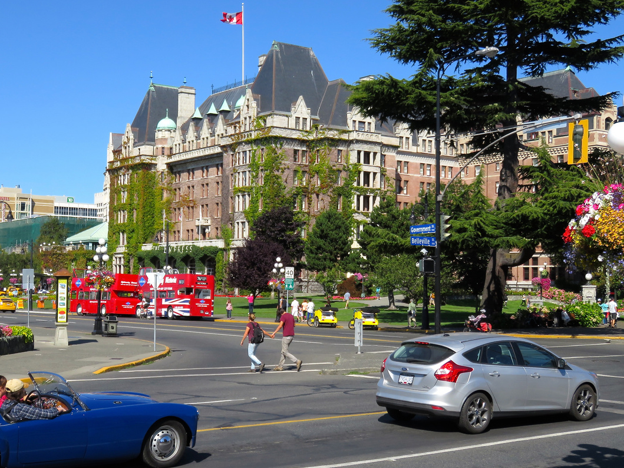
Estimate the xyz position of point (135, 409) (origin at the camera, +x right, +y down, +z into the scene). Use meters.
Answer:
(-2.10, 2.08, 9.36)

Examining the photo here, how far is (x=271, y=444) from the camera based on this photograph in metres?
11.3

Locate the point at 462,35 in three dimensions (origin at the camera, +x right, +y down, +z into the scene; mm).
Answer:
(7195, -9521, 37868)

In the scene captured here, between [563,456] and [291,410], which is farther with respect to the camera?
[291,410]

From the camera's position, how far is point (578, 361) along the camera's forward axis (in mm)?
25381

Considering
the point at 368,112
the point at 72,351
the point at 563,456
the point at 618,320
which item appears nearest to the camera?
the point at 563,456

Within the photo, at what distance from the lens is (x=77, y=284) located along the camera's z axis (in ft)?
186

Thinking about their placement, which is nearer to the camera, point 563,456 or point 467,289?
point 563,456

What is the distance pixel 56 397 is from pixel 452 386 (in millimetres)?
5925

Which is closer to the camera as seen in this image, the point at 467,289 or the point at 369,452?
the point at 369,452

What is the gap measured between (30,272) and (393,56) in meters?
24.5

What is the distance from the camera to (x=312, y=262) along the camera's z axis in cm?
7930

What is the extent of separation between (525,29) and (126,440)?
33336 millimetres

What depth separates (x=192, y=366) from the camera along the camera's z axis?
24.2 meters

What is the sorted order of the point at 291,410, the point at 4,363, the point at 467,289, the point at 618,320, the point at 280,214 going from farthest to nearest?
the point at 280,214 → the point at 467,289 → the point at 618,320 → the point at 4,363 → the point at 291,410

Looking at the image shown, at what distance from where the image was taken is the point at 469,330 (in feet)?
125

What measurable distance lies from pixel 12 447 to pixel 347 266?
6922cm

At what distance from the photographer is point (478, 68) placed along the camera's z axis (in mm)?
39172

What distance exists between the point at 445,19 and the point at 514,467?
3245 cm

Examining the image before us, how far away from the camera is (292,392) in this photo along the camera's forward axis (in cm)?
1735

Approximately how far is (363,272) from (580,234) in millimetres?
68134

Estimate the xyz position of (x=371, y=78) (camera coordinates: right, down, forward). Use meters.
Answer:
(3.07, -8.03, 40.78)

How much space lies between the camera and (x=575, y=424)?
13.2m
